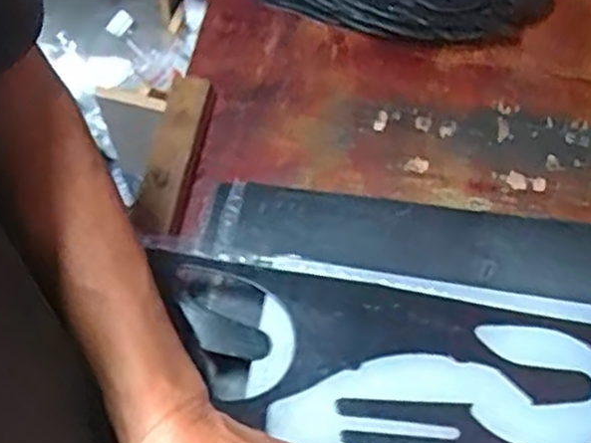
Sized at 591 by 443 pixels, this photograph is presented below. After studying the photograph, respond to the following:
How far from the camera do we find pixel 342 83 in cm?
70.5

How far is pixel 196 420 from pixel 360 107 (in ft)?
1.147

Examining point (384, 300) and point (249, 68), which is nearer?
point (384, 300)

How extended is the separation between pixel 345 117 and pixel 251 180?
108 mm

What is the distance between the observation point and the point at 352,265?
1.855 ft

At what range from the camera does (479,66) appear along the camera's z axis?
0.701 m

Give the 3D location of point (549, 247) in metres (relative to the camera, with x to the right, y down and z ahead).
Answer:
(0.199, 0.020, 0.592)

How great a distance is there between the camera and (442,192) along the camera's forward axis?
0.641m

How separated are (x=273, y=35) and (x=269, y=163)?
0.487ft

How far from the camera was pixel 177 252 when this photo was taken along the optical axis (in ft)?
1.874

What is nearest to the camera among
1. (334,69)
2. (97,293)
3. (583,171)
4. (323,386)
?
(97,293)

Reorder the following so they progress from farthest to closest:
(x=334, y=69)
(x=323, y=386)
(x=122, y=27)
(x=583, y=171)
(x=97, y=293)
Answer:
(x=122, y=27) > (x=334, y=69) > (x=583, y=171) > (x=323, y=386) > (x=97, y=293)

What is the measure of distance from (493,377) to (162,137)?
0.327m

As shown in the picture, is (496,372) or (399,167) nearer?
(496,372)

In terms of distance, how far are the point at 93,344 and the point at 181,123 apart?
27.6cm

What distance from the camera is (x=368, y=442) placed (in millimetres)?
506

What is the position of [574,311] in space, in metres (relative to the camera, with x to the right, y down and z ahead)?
(0.203, 0.065, 0.549)

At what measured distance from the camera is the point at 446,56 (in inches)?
27.96

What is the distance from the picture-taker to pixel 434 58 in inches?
28.01

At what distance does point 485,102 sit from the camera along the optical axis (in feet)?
2.234

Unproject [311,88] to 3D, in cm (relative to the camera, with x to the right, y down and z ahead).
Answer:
(1.5, -12.3, 70.3)

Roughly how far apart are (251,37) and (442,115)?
0.198 metres
